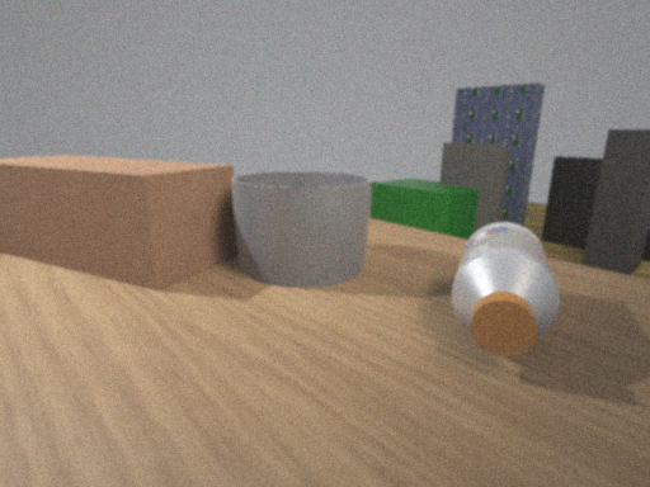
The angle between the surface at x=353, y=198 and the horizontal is 89°.
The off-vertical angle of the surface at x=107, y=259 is 0°.
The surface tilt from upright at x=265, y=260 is 5°.
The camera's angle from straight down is 74°.
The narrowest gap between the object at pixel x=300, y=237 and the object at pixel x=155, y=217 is 9 millimetres.
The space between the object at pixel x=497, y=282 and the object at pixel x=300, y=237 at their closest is 82 millimetres.
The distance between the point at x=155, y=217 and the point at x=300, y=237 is 110 millimetres.
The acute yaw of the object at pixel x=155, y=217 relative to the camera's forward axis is 64°.
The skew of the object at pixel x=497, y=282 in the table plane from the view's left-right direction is 67°.
